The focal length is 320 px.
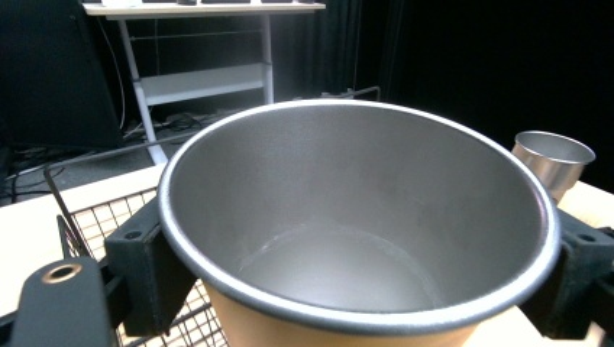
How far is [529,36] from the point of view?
102.3 centimetres

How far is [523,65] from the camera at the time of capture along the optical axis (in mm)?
1060

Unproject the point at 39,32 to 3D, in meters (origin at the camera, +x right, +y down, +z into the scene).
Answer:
(-1.075, -0.569, 1.256)

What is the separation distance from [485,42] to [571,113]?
382 mm

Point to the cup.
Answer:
(354, 239)

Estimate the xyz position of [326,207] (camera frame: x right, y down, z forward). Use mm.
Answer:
(7, 13, 121)

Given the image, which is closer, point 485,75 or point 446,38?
point 485,75

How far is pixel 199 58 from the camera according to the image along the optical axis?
1.870 meters

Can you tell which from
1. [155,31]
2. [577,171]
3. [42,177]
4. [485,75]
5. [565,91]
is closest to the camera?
[577,171]

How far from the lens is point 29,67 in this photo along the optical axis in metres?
1.339

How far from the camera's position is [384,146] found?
0.100m

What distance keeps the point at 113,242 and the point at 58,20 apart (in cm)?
160.9

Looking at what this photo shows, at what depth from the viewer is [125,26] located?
139.8 cm

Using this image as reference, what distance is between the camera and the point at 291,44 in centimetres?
227.3

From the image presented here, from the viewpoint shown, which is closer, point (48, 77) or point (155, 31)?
point (48, 77)

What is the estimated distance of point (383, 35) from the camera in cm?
144.3

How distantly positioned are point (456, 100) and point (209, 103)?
1592 millimetres

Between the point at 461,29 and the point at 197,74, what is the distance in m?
1.296
